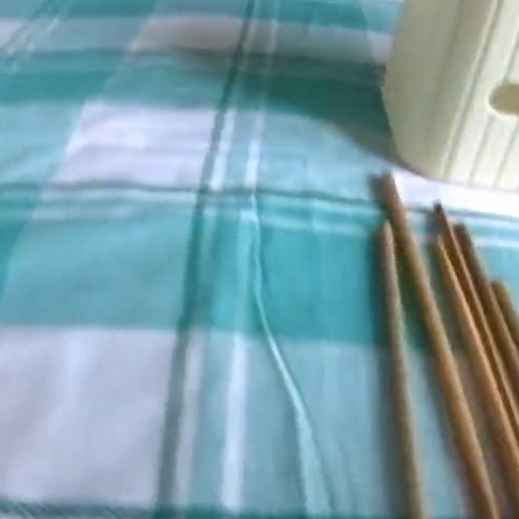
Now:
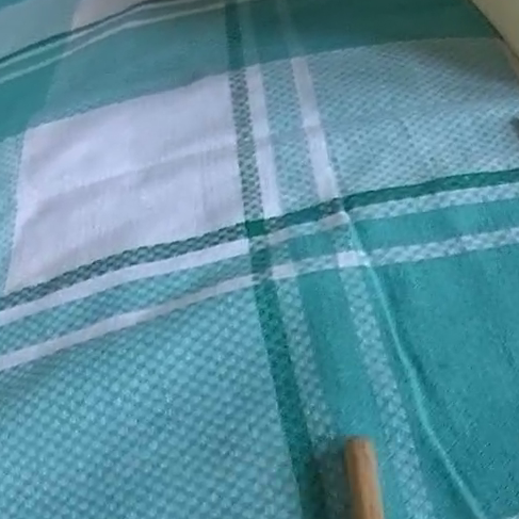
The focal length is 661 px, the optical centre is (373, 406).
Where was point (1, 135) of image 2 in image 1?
[68, 98]
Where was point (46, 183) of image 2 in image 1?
[90, 135]
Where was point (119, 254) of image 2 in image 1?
[124, 181]
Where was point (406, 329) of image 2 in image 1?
[264, 253]
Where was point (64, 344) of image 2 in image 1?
[79, 214]
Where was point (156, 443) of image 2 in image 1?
[115, 269]
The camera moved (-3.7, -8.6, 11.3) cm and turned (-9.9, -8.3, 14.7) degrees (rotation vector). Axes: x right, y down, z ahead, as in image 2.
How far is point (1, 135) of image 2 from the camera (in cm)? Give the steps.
Same point in image 1: (68, 98)
Lens distortion: too large to triangulate
Depth by eye ≈ 21.2 cm
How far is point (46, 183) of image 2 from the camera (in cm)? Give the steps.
Same point in image 1: (90, 135)
Lens distortion: too large to triangulate
Depth by eye ≈ 19.3 cm
